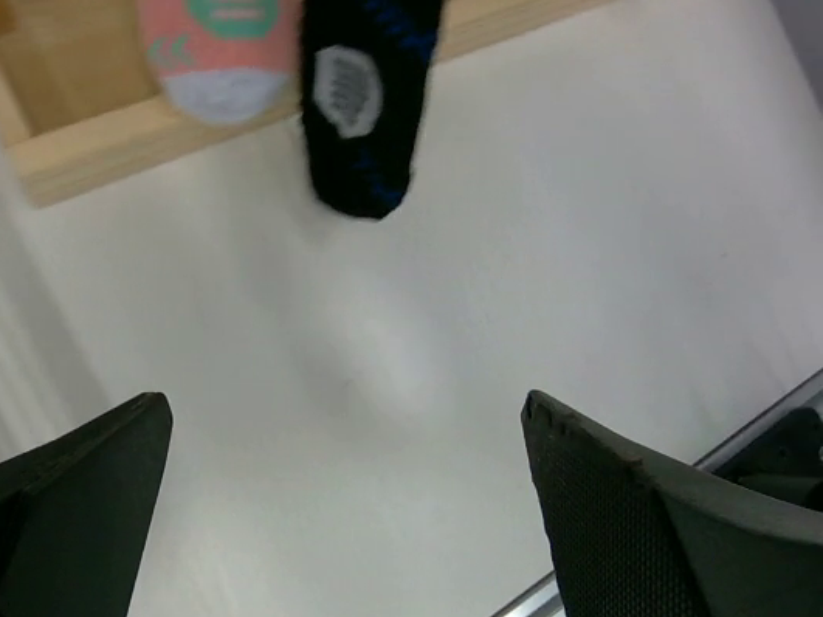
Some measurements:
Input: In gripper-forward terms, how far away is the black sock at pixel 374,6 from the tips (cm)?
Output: About 17 cm
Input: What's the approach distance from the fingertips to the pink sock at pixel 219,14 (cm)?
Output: About 18 cm
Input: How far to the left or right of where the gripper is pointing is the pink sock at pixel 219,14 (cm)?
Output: Left by 5 cm
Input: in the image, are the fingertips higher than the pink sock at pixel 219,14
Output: No
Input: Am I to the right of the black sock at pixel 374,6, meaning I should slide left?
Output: No
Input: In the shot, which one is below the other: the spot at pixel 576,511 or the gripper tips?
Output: The spot at pixel 576,511
